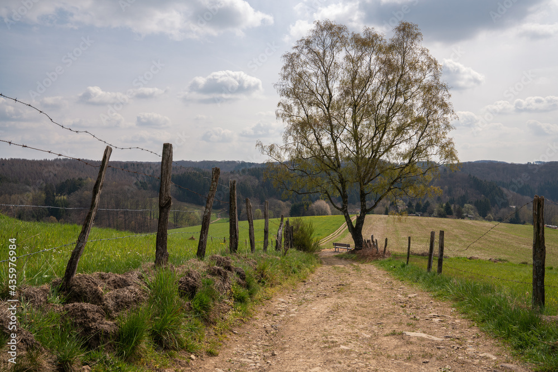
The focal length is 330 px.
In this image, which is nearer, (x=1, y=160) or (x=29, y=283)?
(x=29, y=283)

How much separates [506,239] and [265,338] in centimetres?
5371

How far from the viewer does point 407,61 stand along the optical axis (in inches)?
898

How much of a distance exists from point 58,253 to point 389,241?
4123 centimetres

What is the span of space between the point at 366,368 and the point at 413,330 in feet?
6.62

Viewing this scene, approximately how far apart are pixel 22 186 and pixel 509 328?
1453 centimetres

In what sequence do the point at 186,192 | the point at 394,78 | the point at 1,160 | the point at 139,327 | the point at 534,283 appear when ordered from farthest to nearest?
the point at 186,192, the point at 394,78, the point at 1,160, the point at 534,283, the point at 139,327

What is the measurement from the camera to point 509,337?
17.3 feet

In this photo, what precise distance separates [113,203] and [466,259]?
35347 millimetres

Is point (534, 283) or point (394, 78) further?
point (394, 78)

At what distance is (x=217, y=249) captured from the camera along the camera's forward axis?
399 inches

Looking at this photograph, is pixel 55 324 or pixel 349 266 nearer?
pixel 55 324

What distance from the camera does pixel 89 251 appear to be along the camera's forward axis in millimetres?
6176

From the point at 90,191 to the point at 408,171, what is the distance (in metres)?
21.4

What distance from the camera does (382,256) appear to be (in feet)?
77.3

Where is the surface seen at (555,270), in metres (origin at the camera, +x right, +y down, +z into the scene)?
(19.95, 6.12, 23.98)

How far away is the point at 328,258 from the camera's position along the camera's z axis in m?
24.1

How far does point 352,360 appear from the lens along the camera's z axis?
454cm

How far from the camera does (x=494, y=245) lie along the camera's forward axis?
143 feet

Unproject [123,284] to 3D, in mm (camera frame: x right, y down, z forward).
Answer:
(-2199, 1390, 4703)

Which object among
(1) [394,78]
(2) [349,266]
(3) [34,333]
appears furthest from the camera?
(1) [394,78]

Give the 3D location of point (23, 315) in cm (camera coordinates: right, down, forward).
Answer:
(-252, 128, 328)

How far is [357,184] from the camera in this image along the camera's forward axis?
81.2 ft
